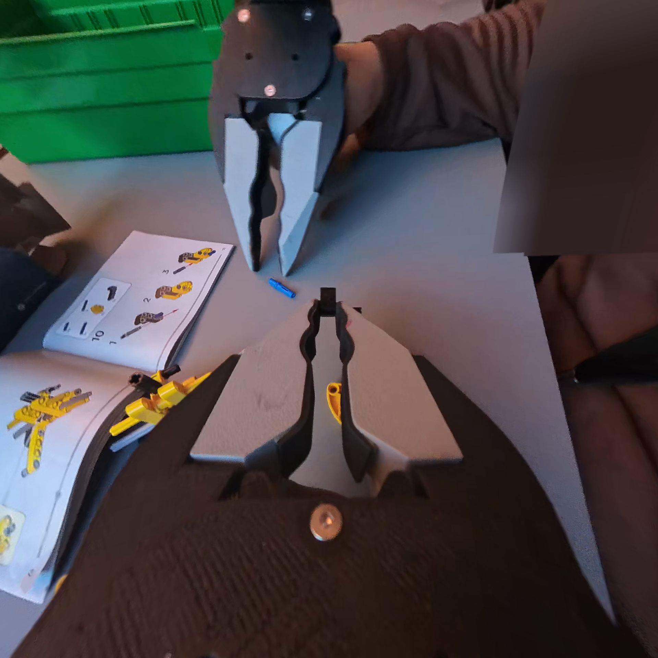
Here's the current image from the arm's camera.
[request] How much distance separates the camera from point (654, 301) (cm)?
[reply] That's 14.5 cm.
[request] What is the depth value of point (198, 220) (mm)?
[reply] Close to 259 mm.
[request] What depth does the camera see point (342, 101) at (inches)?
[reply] 6.6 in or so.
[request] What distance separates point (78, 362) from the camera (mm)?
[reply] It's 187 mm away.
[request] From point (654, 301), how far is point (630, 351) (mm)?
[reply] Approximately 29 mm.
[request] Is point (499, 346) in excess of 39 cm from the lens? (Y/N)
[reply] N
